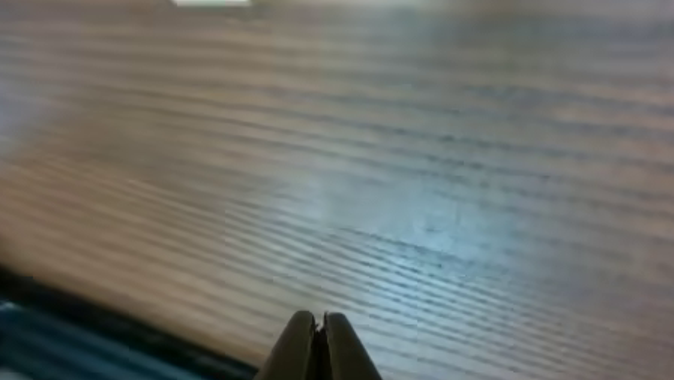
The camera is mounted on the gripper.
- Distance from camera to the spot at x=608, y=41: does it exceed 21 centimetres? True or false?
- false
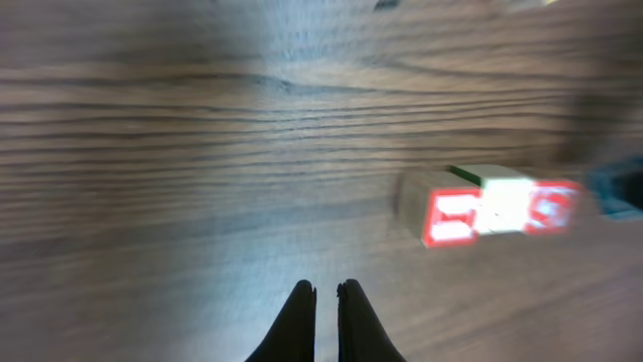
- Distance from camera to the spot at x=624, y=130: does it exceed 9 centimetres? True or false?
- true
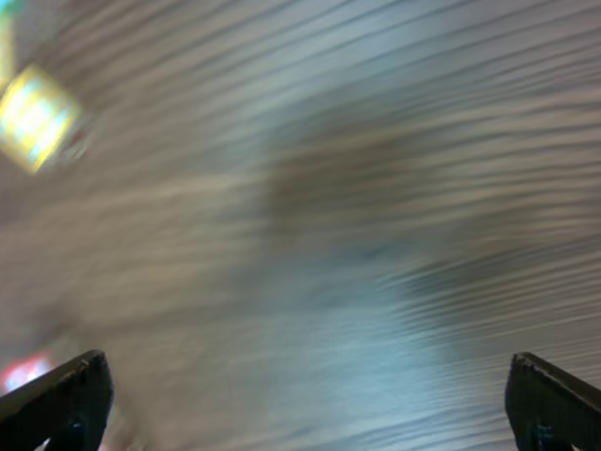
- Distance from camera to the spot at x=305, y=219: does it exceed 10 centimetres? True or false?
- true
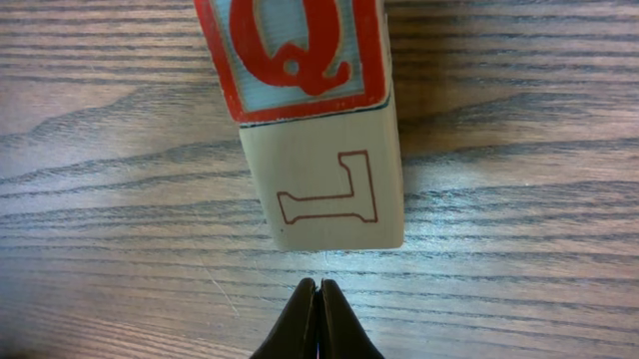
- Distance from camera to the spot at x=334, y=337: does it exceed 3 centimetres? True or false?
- true
